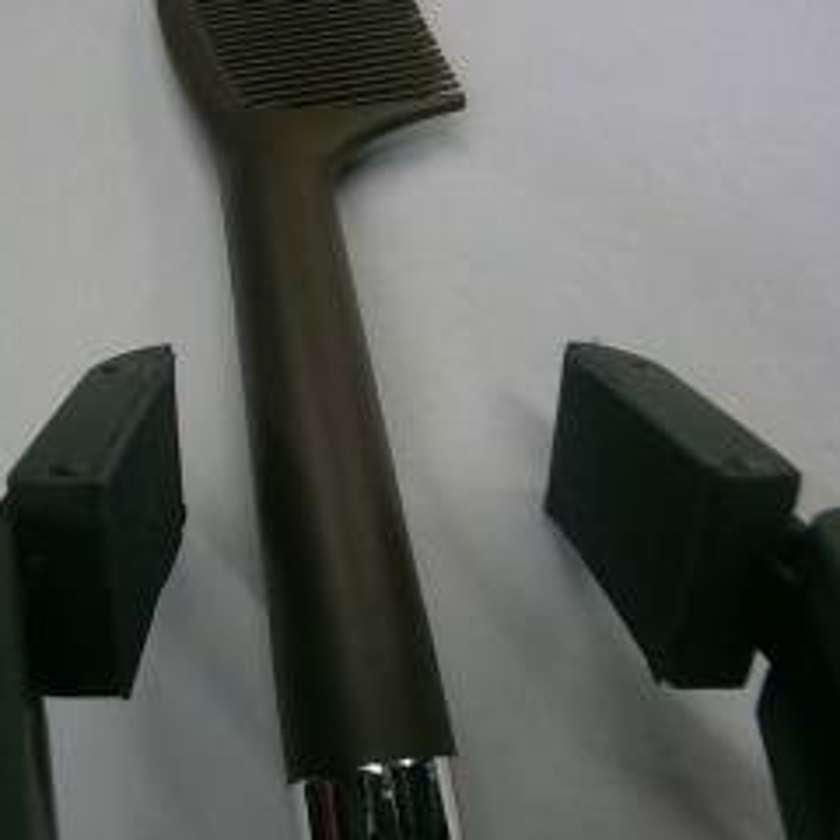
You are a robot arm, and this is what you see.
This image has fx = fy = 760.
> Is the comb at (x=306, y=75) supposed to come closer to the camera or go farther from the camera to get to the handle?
Closer.
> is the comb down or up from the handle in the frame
Up.
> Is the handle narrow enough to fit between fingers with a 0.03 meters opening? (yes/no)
Yes.
